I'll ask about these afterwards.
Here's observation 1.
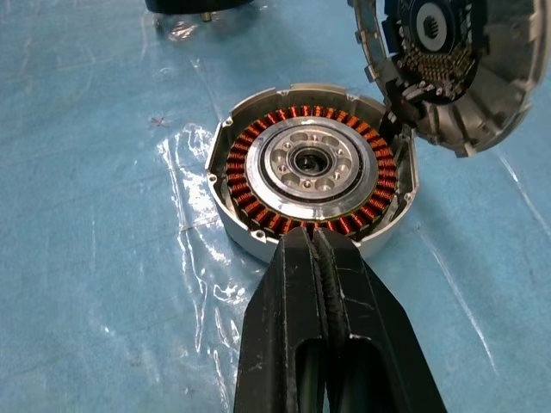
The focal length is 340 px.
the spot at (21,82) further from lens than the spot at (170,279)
Yep

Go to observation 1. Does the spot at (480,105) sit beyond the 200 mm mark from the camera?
Nope

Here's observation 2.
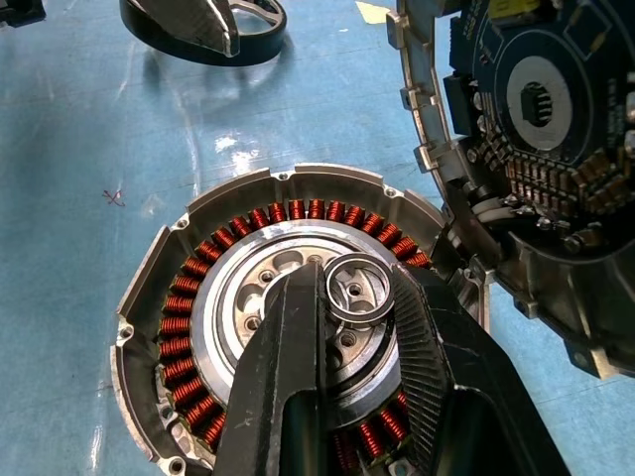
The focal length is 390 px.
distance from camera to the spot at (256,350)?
Approx. 68 mm

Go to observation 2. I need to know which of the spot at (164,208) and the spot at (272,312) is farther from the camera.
The spot at (164,208)

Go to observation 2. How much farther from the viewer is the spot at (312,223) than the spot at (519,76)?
Approx. 51 mm

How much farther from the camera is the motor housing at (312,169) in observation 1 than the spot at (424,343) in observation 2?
87 mm

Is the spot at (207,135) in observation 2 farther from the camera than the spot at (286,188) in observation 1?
Yep

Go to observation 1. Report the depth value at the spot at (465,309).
Approx. 148 mm

